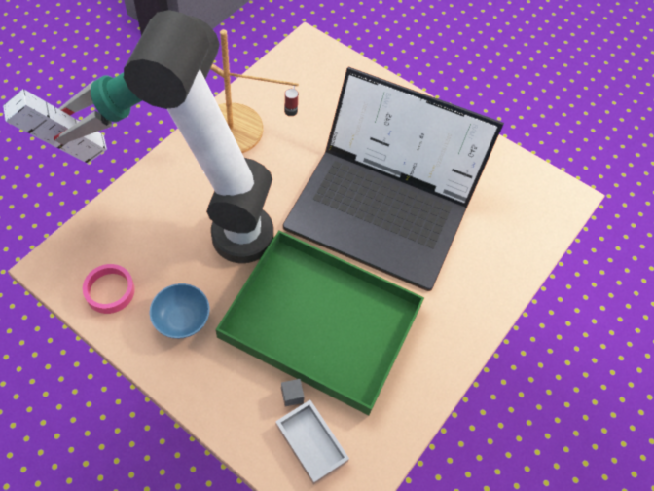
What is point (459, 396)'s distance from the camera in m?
1.217

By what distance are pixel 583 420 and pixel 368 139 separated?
1100mm

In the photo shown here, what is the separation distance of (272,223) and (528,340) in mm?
1075

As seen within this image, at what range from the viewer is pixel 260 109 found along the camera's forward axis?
1.528 m

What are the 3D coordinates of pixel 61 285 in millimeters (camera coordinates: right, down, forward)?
(-505, 77, 1268)

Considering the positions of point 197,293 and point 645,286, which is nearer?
point 197,293

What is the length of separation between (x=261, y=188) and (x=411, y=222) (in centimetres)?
34.2

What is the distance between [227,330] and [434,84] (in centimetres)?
165.8

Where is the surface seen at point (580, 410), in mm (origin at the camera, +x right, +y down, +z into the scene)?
(717, 468, 1976)

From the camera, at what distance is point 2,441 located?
5.906 feet

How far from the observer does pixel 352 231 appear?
1365 mm

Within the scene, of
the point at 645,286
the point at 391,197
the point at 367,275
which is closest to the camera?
the point at 367,275

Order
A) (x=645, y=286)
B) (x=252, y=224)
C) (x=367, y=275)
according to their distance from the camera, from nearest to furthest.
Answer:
1. (x=252, y=224)
2. (x=367, y=275)
3. (x=645, y=286)

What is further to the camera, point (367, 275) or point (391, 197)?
point (391, 197)

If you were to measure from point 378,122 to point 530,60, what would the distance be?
60.95 inches

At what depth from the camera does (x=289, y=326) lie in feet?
4.127

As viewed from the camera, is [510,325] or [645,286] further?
[645,286]

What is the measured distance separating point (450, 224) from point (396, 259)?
14.2 cm

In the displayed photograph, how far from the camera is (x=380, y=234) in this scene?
1366 mm

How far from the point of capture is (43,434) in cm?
182.0

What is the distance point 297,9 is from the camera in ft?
9.052

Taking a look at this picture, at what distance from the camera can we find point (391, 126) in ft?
4.517

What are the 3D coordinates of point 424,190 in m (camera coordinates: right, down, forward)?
(0.202, -0.114, 1.427)
